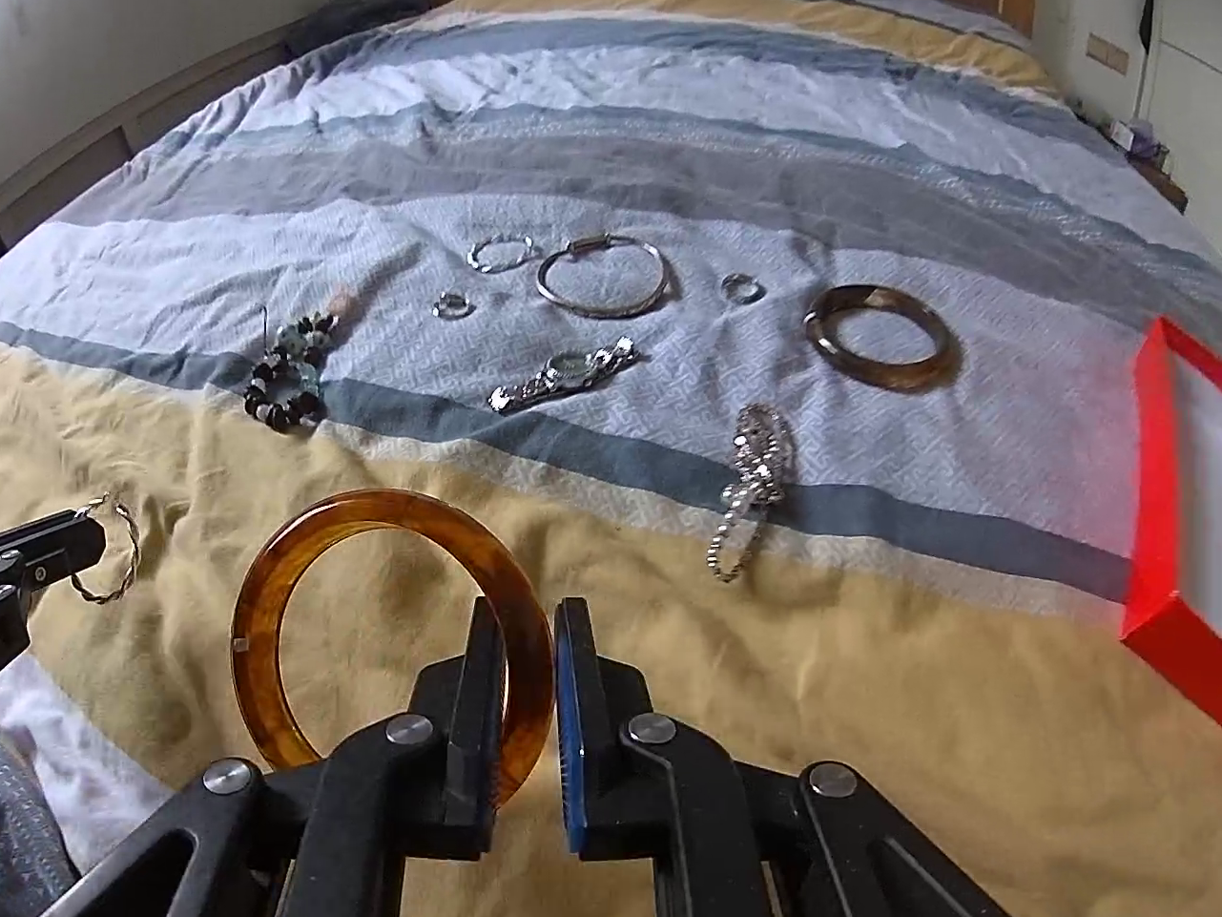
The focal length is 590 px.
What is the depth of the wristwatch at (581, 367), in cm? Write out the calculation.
Real size ≈ 7.0 cm
Endpoints: (489, 396), (636, 351)
Size in the image = sqrt((636 - 489)^2 + (396 - 351)^2) = 154 px
Distance from the camera = focal length * real size / size in the image = 590 * 7.0 / 154 = 26.8 cm
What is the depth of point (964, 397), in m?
0.214
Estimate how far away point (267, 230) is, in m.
0.407
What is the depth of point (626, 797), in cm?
6.8
